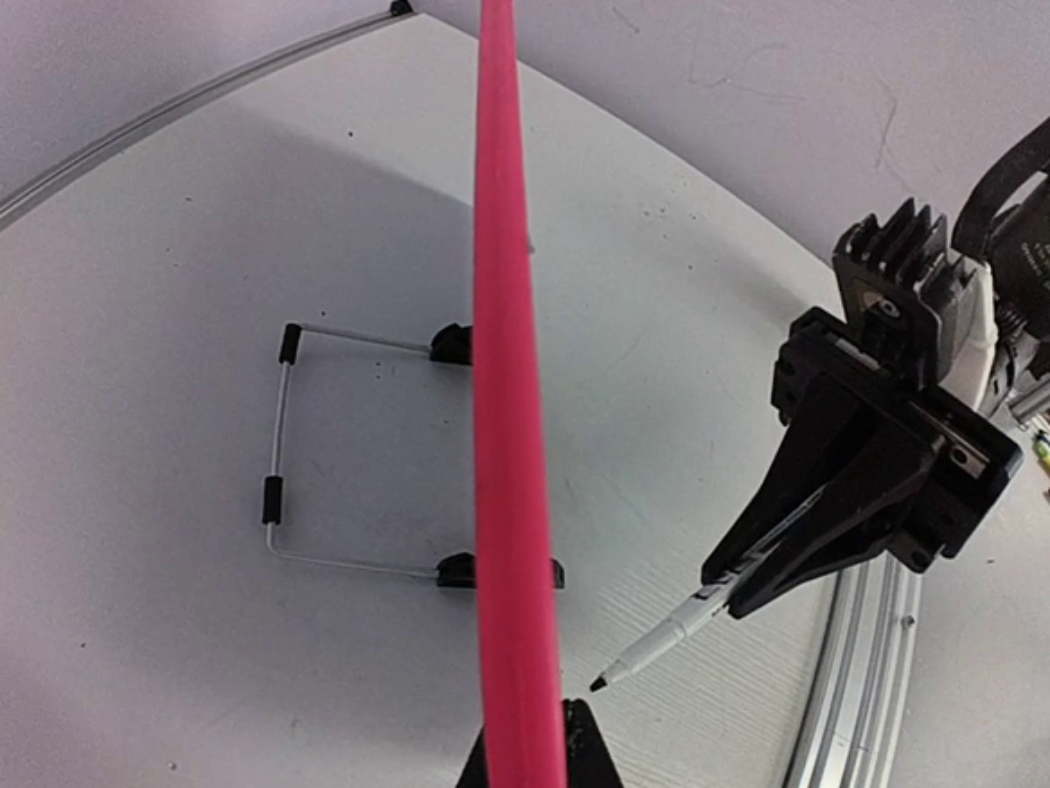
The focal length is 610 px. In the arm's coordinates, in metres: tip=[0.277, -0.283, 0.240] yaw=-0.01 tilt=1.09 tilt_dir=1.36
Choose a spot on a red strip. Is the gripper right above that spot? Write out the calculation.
Red strip: at (515, 569)
Going straight down, the gripper lands at: (387, 754)
Offset right in the picture ≈ -0.021 m (measured parallel to the ground, though from here the point appears right of the landing spot)
Offset up in the picture ≈ 0.009 m
Picture right, in the arm's axes = (cos(yaw), sin(yaw)) = (cos(-0.01), sin(-0.01)) = (1.000, -0.010)
Picture up, in the arm's axes = (-sin(yaw), cos(yaw)) = (0.010, 1.000)
Move = offset right × picture right + offset up × picture up = -0.021 × (1.000, -0.010) + 0.009 × (0.010, 1.000) = (-0.021, 0.009) m
Goal = tip + move = (0.277, -0.283) + (-0.021, 0.009) = (0.256, -0.274) m
Distance to move = √((-0.021)² + 0.009²) = 0.023 m
Lined up (within 0.02 m)? 0.023 ≥ 0.02, so no
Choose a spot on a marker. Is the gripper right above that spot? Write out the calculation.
Marker: at (711, 599)
Going straight down, the gripper lands at: (387, 754)
Offset right in the picture ≈ 0.077 m
Offset up in the picture ≈ 0.045 m
Picture right, in the arm's axes = (cos(yaw), sin(yaw)) = (cos(-0.01), sin(-0.01)) = (1.000, -0.010)
Picture up, in the arm's axes = (-sin(yaw), cos(yaw)) = (0.010, 1.000)
Move = offset right × picture right + offset up × picture up = 0.077 × (1.000, -0.010) + 0.045 × (0.010, 1.000) = (0.077, 0.044) m
Goal = tip + move = (0.277, -0.283) + (0.077, 0.044) = (0.354, -0.239) m
Distance to move = √(0.077² + 0.044²) = 0.089 m
Lined up (within 0.02 m)? 0.089 ≥ 0.02, so no
